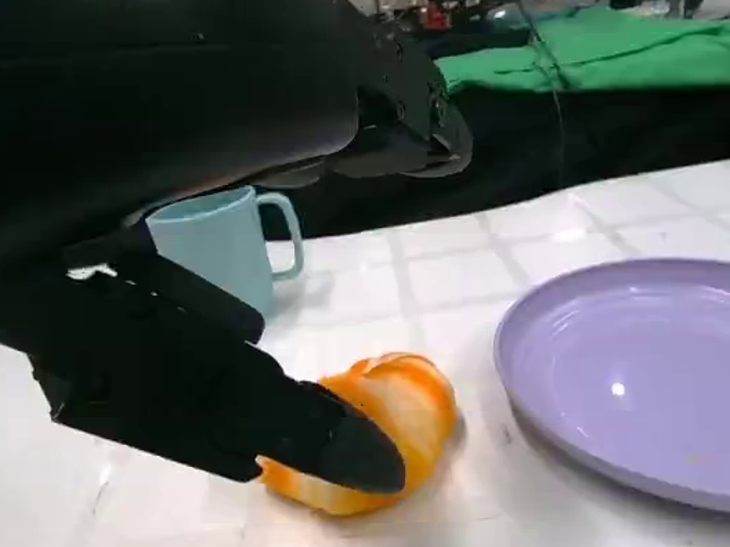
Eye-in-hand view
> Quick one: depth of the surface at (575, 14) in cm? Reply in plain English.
Roughly 124.7 centimeters from the viewpoint.
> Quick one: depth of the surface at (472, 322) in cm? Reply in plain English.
Roughly 36.8 centimeters from the viewpoint.
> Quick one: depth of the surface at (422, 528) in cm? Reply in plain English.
Roughly 22.8 centimeters from the viewpoint.
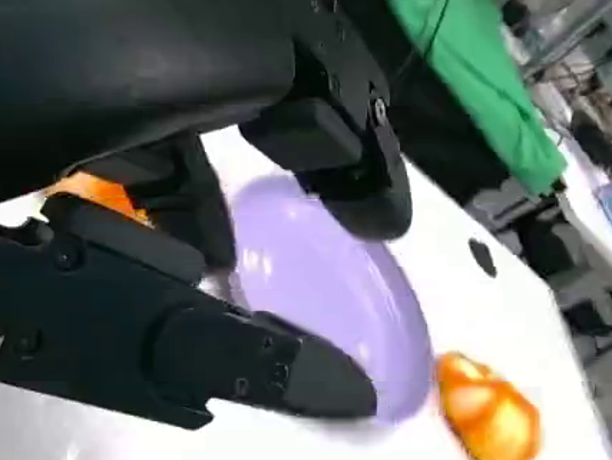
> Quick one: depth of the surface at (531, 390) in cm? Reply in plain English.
Roughly 59.4 centimeters from the viewpoint.
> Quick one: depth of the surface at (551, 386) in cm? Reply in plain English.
Roughly 64.0 centimeters from the viewpoint.
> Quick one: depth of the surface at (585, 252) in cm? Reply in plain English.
Roughly 112.6 centimeters from the viewpoint.
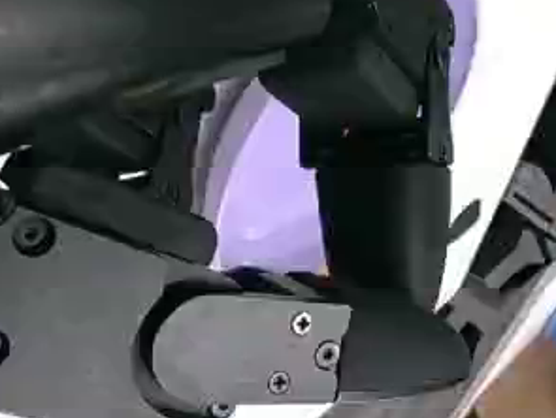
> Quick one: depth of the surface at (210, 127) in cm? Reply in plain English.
Roughly 32.9 centimeters from the viewpoint.
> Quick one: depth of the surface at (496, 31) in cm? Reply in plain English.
Roughly 49.8 centimeters from the viewpoint.
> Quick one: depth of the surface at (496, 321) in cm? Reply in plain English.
Roughly 122.9 centimeters from the viewpoint.
